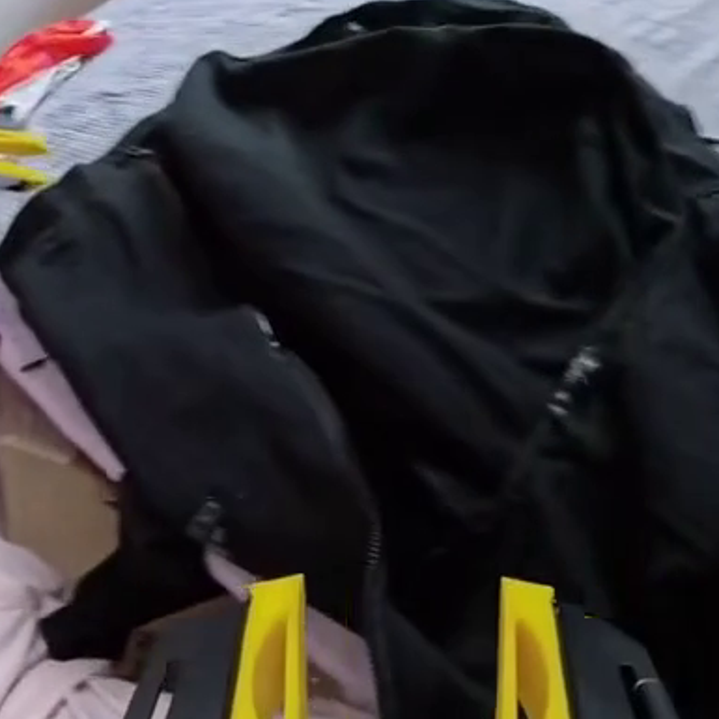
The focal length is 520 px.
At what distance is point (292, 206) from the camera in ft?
1.23

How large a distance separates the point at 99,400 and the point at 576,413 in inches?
11.66

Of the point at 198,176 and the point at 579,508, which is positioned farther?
the point at 198,176

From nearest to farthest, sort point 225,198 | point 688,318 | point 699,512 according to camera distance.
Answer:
point 699,512, point 688,318, point 225,198

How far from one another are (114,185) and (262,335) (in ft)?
0.84

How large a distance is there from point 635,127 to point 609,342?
22.3cm

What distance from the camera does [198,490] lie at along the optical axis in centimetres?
29.5

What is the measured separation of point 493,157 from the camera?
43.5cm

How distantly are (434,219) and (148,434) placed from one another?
0.25 meters

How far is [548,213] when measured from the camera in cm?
38.3

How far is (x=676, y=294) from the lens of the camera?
1.006ft

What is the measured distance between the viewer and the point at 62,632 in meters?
0.37

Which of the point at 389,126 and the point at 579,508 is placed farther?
the point at 389,126

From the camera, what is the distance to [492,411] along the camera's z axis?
28.1 centimetres

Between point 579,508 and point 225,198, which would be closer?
point 579,508

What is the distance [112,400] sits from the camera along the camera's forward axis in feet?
1.09

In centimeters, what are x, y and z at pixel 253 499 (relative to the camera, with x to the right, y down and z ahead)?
(-6.0, 7.4, 28.1)

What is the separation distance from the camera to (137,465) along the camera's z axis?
308mm

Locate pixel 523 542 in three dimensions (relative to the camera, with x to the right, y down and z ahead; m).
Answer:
(0.083, 0.088, 0.243)

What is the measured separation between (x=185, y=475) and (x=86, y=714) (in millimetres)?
197

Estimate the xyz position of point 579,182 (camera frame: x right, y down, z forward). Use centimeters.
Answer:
(15.4, -14.1, 37.4)

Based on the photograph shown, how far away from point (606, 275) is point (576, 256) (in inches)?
0.98

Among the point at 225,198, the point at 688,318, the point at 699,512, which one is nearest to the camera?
the point at 699,512
